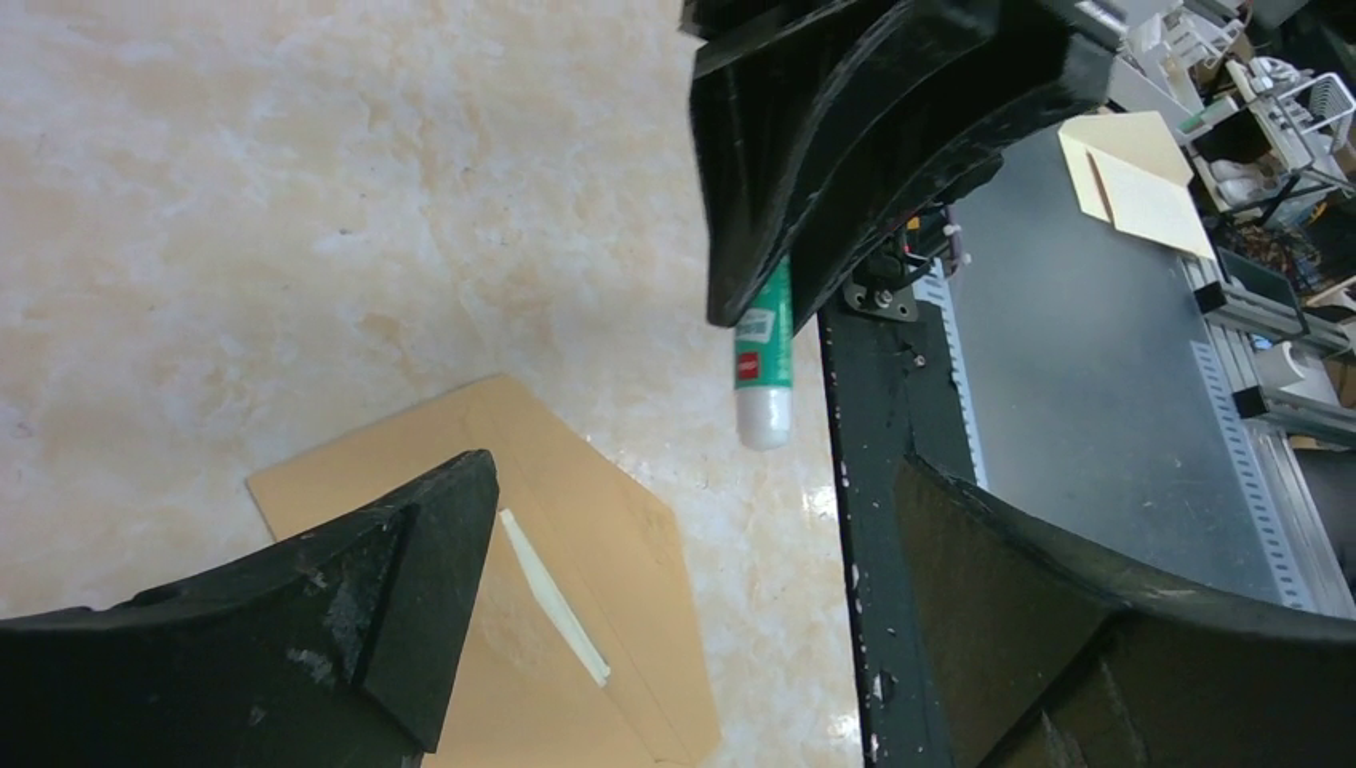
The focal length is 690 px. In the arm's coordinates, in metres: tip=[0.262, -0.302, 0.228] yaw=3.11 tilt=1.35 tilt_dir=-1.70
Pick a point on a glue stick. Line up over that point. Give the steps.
Glue stick: pixel (765, 324)
Spot straight below the gripper: (513, 612)
Gap right in the picture ≈ 0.042 m
Gap up in the picture ≈ 0.067 m
Picture right, in the arm's axes = (cos(yaw), sin(yaw)) = (cos(3.11), sin(3.11)) = (-1.000, 0.032)
Picture up, in the arm's axes = (-sin(yaw), cos(yaw)) = (-0.032, -1.000)
Move = gap right × picture right + gap up × picture up = 0.042 × (-1.000, 0.032) + 0.067 × (-0.032, -1.000) = (-0.044, -0.066) m
Goal = tip + move = (0.262, -0.302) + (-0.044, -0.066) = (0.218, -0.368) m
Length of the move = √((-0.044)² + (-0.066)²) = 0.079 m
Lined up already (within 0.02 m)? 0.079 ≥ 0.02, so no
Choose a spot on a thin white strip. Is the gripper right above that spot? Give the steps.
Thin white strip: pixel (549, 596)
Spot straight below the gripper: (513, 612)
Gap right in the picture ≈ 0.017 m
Gap up in the picture ≈ 0.009 m
Picture right, in the arm's axes = (cos(yaw), sin(yaw)) = (cos(3.11), sin(3.11)) = (-1.000, 0.032)
Picture up, in the arm's axes = (-sin(yaw), cos(yaw)) = (-0.032, -1.000)
Move = gap right × picture right + gap up × picture up = 0.017 × (-1.000, 0.032) + 0.009 × (-0.032, -1.000) = (-0.017, -0.008) m
Goal = tip + move = (0.262, -0.302) + (-0.017, -0.008) = (0.245, -0.310) m
Length of the move = √((-0.017)² + (-0.008)²) = 0.019 m
Lined up (within 0.02 m)? 0.019 < 0.02, so yes
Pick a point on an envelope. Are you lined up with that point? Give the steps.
Envelope: pixel (534, 716)
Spot straight below the gripper: (513, 612)
Gap right in the picture ≈ 0.015 m
Gap up in the picture ≈ -0.045 m
Picture right, in the arm's axes = (cos(yaw), sin(yaw)) = (cos(3.11), sin(3.11)) = (-1.000, 0.032)
Picture up, in the arm's axes = (-sin(yaw), cos(yaw)) = (-0.032, -1.000)
Move = gap right × picture right + gap up × picture up = 0.015 × (-1.000, 0.032) + (-0.045) × (-0.032, -1.000) = (-0.014, 0.045) m
Goal = tip + move = (0.262, -0.302) + (-0.014, 0.045) = (0.248, -0.257) m
Length of the move = √((-0.014)² + 0.045²) = 0.047 m
Lined up (within 0.02 m)? 0.047 ≥ 0.02, so no
